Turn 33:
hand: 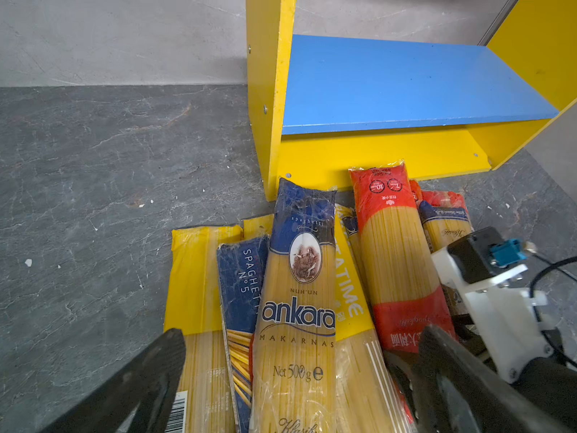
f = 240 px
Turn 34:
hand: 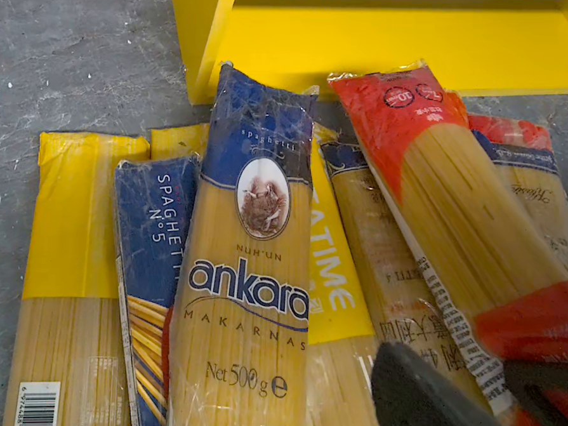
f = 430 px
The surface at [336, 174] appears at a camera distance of three hundred seventy-nine millimetres.
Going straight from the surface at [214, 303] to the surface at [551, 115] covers four hundred sixty-three millimetres.
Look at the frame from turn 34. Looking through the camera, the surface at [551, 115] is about five hundred forty-nine millimetres away.
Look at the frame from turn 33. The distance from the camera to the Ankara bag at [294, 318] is two hundred forty millimetres.
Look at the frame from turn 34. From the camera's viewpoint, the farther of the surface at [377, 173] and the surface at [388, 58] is the surface at [388, 58].
